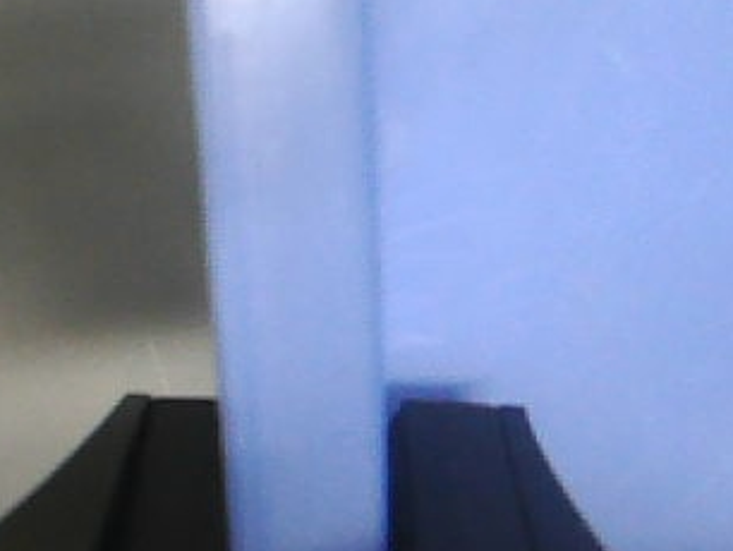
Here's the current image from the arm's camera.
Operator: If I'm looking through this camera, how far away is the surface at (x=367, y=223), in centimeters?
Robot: 8.3 cm, roughly.
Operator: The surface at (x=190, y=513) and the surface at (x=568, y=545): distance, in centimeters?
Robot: It comes to 2.9 cm.
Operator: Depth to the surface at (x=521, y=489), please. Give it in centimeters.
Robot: That's 9.8 cm.
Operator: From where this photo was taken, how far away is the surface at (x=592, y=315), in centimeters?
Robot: 13.7 cm or so.
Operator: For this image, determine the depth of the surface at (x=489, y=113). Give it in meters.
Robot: The surface at (x=489, y=113) sits about 0.125 m away.
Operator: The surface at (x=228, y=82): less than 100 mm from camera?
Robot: Yes.
